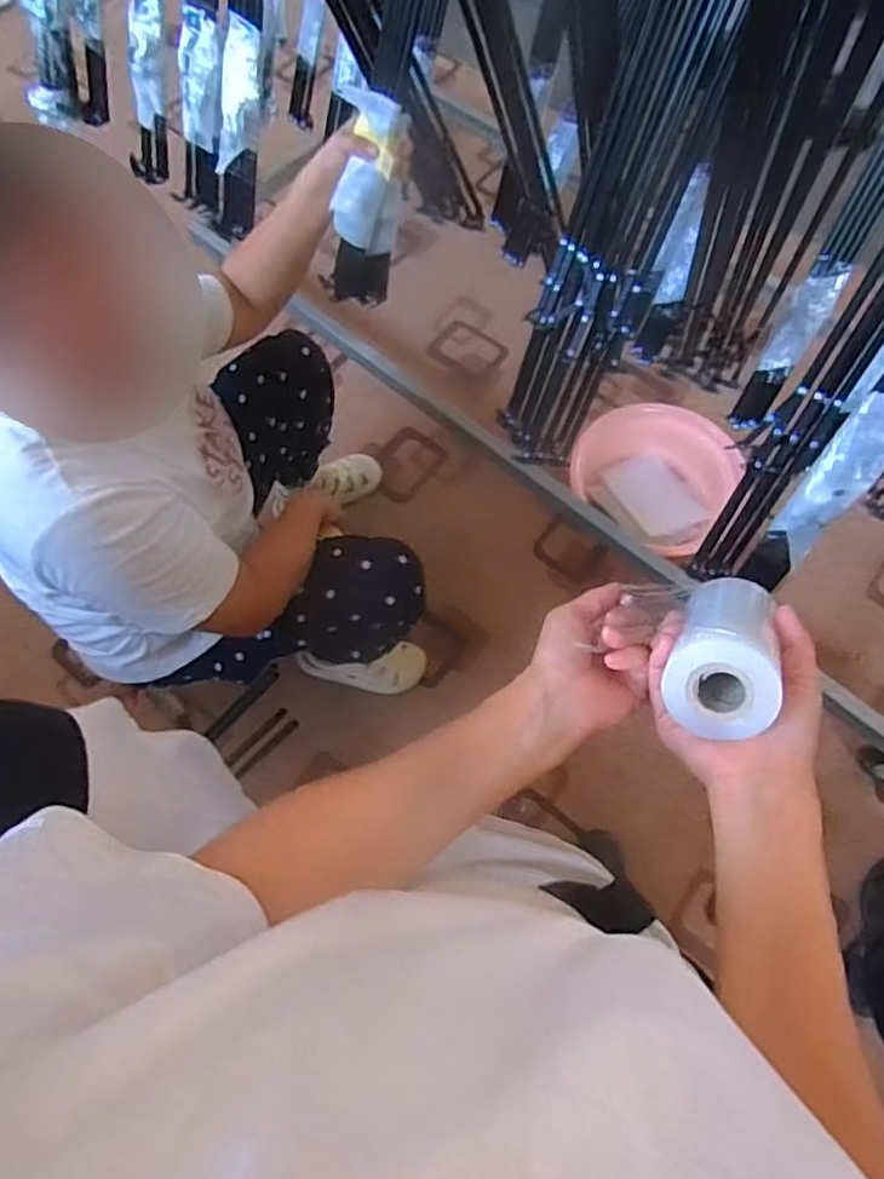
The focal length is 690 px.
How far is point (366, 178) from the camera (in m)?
0.893
